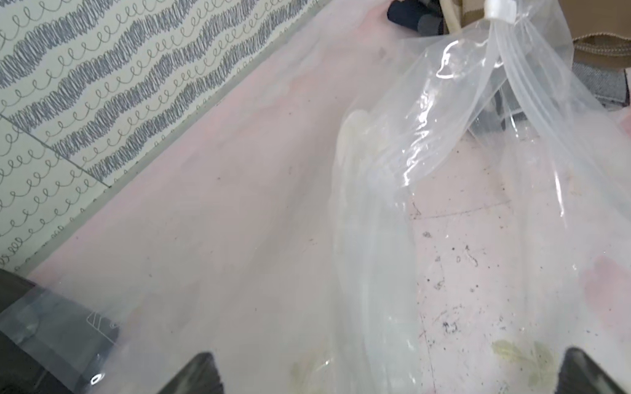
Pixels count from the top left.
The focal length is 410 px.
larger camera distance point (141, 303) or point (138, 184): point (138, 184)
larger camera distance point (453, 3) or point (98, 206): point (98, 206)
camera proximity point (614, 246) vs point (179, 99): point (614, 246)
point (165, 323) observed depth (inches): 19.9
measured distance point (179, 99) to point (165, 323) (inches): 11.5
real distance point (614, 246) to point (98, 206) (inches): 24.7
